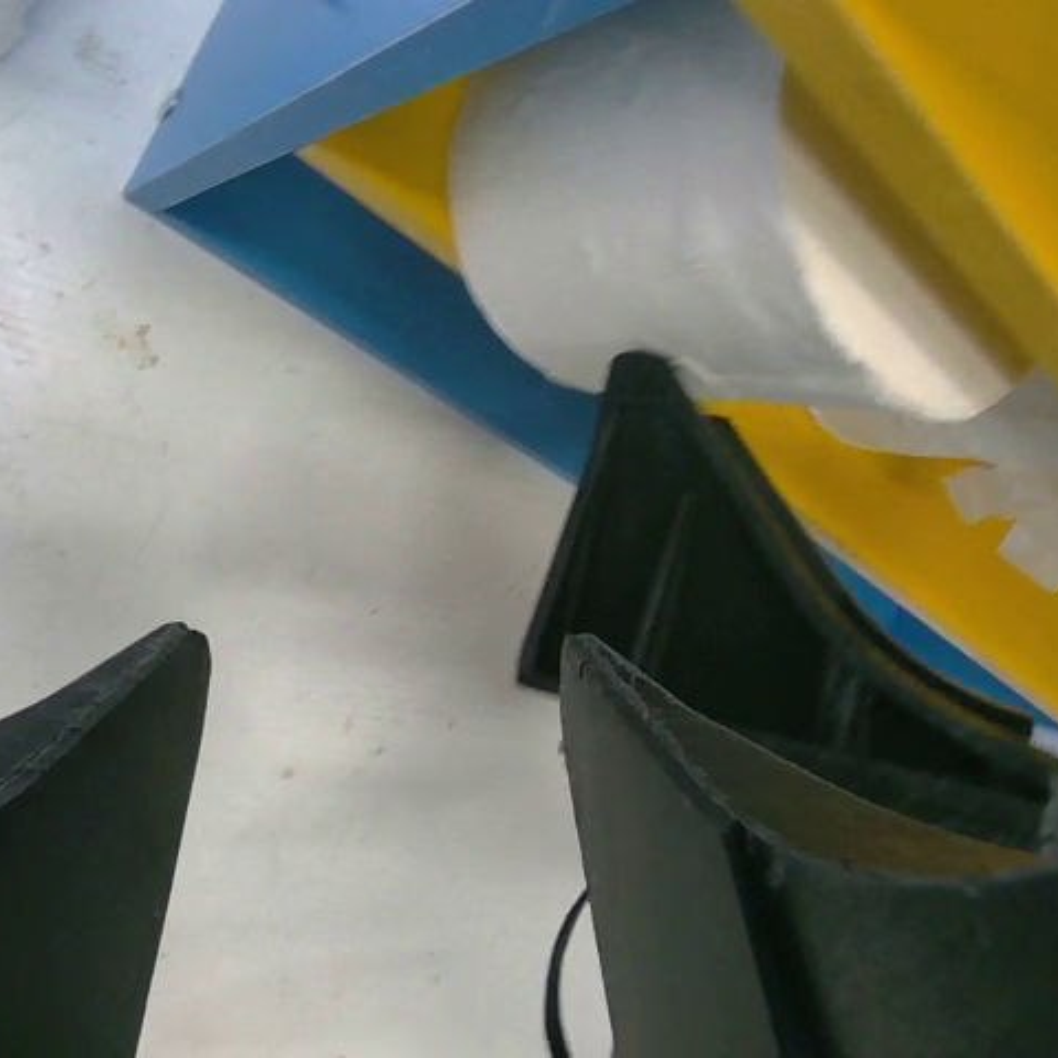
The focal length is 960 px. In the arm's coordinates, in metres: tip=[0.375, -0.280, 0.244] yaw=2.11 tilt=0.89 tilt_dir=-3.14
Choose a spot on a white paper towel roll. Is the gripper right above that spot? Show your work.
White paper towel roll: at (660, 230)
Going straight down, the gripper lands at: (66, 501)
Gap right in the picture ≈ 0.066 m
Gap up in the picture ≈ 0.069 m
Picture right, in the arm's axes = (cos(yaw), sin(yaw)) = (cos(2.11), sin(2.11)) = (-0.513, 0.858)
Picture up, in the arm's axes = (-sin(yaw), cos(yaw)) = (-0.858, -0.513)
Move = gap right * picture right + gap up * picture up = 0.066 * (-0.513, 0.858) + 0.069 * (-0.858, -0.513) = (-0.093, 0.021) m
New position = tip + move = (0.375, -0.280) + (-0.093, 0.021) = (0.282, -0.259) m
Length of the move = sqrt((-0.093)^2 + 0.021^2) = 0.095 m
Lined up (within 0.02 m)? 0.095 >= 0.02, so no
